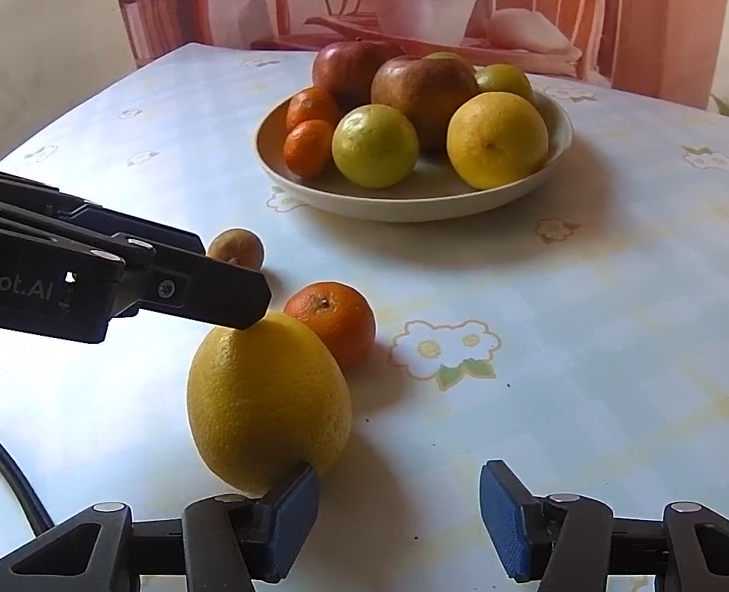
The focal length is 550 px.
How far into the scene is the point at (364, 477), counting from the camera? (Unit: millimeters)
189
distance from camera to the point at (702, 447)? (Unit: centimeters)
18
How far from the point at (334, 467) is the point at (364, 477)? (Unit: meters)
0.01
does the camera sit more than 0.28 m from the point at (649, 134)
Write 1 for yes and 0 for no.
1
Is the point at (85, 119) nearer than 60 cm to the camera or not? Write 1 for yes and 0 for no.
1
